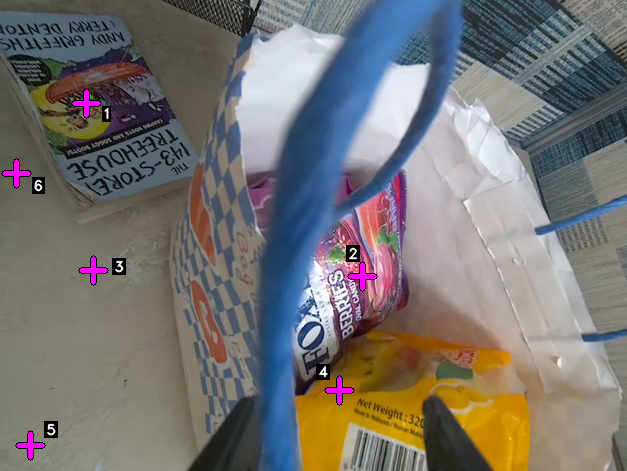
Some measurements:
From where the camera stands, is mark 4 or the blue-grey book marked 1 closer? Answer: Mark 4
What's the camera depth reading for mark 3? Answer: Around 33.6 centimeters
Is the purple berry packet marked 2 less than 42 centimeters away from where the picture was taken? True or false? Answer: True
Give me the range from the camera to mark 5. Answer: Around 28.6 centimeters
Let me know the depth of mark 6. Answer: Around 33.1 centimeters
